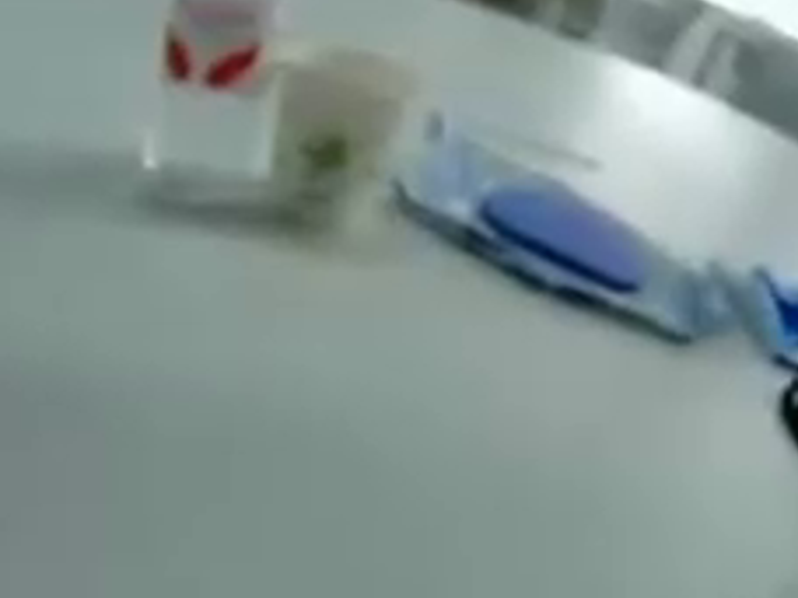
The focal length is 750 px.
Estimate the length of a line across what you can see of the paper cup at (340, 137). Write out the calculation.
Real size ≈ 5.8 cm
Edges: (274, 134), (393, 141)
Apparent size = √((393 − 274)² + (141 − 134)²) = 119 px
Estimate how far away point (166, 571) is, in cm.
20.9
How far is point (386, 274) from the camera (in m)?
0.363
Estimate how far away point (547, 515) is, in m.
0.270
